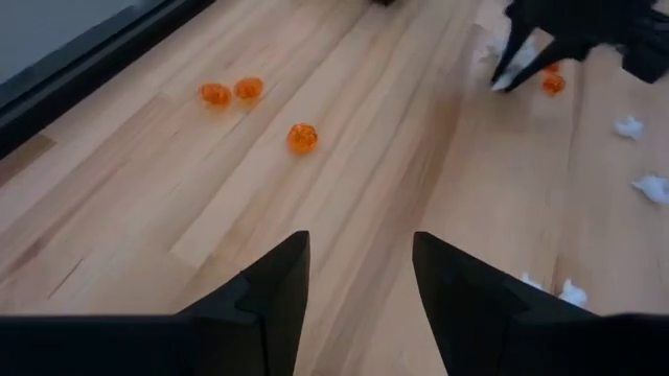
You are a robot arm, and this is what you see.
Could you tell me the side and height adjustment to line the gripper up with the small white trinket at pixel 572,290? -> Right: 16.5 cm, down: 10.0 cm
How far must the jaws travel forward to reach the level of the small white trinket at pixel 572,290? -> 11.4 cm
